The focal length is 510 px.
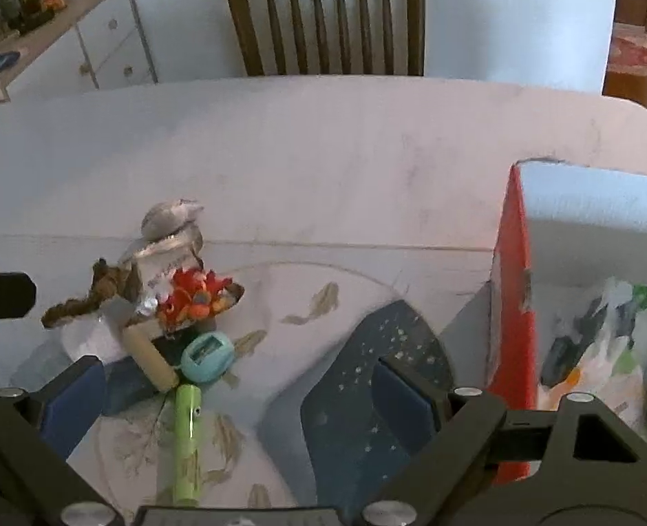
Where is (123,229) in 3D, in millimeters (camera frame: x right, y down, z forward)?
(-187, -31, 459)

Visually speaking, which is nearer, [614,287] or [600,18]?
[614,287]

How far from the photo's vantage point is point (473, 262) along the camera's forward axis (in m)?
0.400

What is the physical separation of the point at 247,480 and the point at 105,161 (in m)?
0.407

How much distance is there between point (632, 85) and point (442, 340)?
2.347 metres

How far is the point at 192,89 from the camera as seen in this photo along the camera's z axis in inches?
25.04

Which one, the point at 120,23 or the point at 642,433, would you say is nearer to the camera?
the point at 642,433

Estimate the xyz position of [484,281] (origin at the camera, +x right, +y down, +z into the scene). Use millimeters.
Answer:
(125, 15, 387)

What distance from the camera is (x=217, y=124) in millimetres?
571

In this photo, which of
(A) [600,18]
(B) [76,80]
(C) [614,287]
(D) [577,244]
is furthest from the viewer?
(A) [600,18]

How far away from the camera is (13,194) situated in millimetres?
520

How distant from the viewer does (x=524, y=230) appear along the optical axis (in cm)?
27.0

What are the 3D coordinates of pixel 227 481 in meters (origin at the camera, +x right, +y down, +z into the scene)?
(-0.055, 0.135, 0.293)

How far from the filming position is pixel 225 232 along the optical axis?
1.463ft

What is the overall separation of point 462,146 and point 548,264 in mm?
187

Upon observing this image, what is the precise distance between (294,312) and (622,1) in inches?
118.29

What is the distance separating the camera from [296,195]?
473 mm

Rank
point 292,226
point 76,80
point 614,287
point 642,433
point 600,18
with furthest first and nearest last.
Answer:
point 600,18 > point 76,80 > point 292,226 > point 614,287 > point 642,433

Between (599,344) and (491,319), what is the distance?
0.083m

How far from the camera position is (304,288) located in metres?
0.395

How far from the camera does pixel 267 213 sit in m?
0.457

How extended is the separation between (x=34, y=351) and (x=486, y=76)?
126.2 cm

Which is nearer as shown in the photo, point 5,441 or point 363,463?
point 5,441
